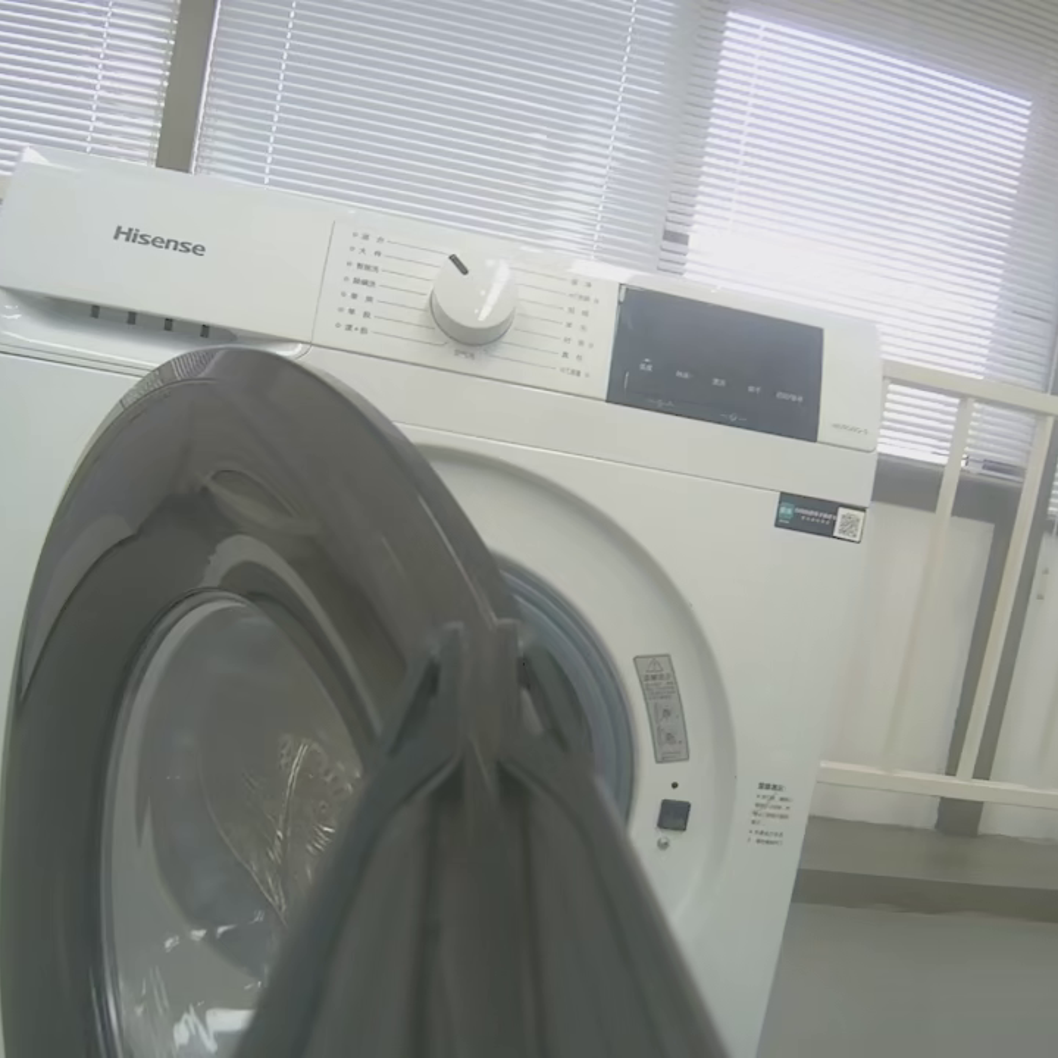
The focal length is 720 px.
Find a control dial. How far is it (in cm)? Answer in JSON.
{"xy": [470, 299], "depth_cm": 45.0}
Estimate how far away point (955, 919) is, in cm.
139.9
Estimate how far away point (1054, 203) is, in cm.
151.4
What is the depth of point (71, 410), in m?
0.439
